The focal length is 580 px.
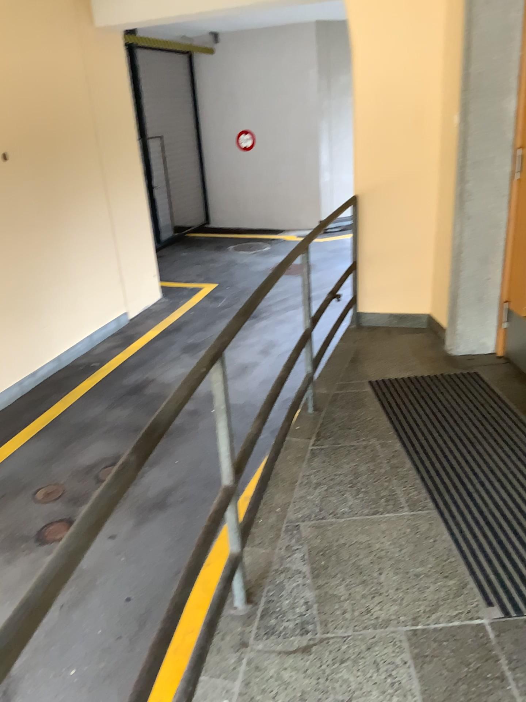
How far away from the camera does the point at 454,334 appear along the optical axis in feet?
11.9

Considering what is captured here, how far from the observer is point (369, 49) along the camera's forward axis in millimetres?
3641

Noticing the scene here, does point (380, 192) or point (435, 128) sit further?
point (380, 192)

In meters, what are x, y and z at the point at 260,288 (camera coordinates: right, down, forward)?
(-0.01, -0.19, 2.04)

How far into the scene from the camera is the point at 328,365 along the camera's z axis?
3.66 meters

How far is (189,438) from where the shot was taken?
4734 mm

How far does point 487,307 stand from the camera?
11.5 ft

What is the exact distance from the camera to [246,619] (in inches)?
73.5

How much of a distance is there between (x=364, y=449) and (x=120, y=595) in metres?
1.60

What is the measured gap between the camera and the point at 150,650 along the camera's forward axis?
291cm

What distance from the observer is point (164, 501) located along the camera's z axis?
392 centimetres

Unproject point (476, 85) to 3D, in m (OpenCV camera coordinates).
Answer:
(1.16, -1.40, 3.16)

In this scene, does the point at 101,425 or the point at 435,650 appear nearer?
the point at 435,650

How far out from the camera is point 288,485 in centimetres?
253

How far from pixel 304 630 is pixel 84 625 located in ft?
5.60

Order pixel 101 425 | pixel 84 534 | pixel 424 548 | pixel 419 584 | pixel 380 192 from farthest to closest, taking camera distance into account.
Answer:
pixel 101 425 > pixel 380 192 > pixel 424 548 > pixel 419 584 > pixel 84 534

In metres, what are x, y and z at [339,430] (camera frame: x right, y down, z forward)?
(0.39, 0.44, 2.93)

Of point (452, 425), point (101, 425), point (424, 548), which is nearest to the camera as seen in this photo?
point (424, 548)

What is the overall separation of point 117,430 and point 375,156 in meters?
2.89

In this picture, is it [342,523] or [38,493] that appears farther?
[38,493]

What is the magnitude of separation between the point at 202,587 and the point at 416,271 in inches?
117

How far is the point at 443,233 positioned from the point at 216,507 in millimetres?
2777

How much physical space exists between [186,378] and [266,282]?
81cm
